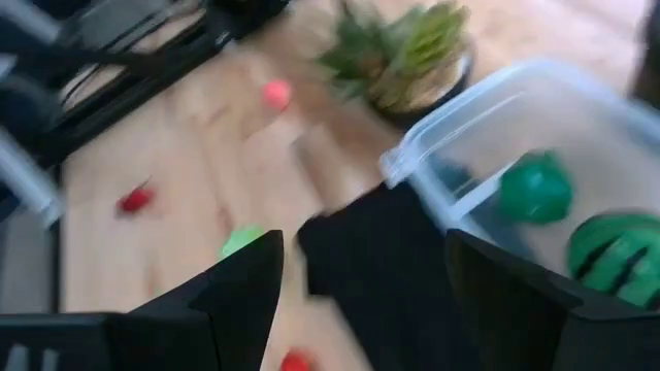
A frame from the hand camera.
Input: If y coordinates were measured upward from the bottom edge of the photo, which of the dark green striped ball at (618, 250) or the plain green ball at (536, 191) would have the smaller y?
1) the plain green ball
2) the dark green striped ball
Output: 2
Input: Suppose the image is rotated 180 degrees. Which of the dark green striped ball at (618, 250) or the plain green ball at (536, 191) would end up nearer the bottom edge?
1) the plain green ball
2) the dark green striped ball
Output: 1
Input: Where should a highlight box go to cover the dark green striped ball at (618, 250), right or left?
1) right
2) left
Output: 1
